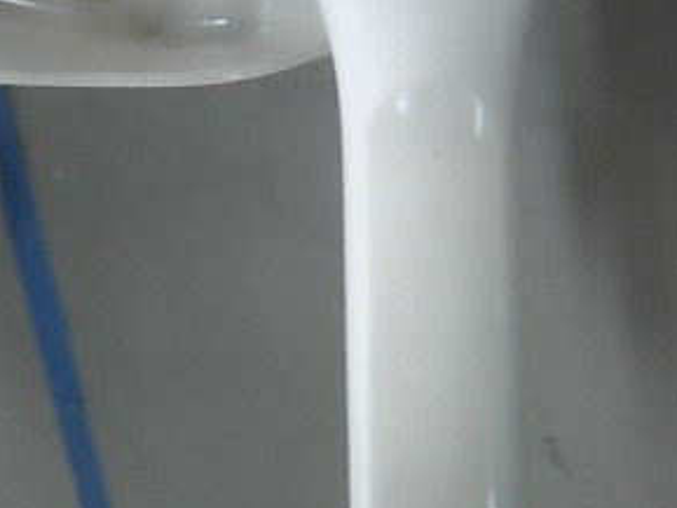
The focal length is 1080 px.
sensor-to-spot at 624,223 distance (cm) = 26
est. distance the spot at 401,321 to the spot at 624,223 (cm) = 13
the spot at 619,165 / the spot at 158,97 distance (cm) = 12
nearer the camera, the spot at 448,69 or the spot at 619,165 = spot at 448,69
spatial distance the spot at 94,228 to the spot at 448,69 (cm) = 17
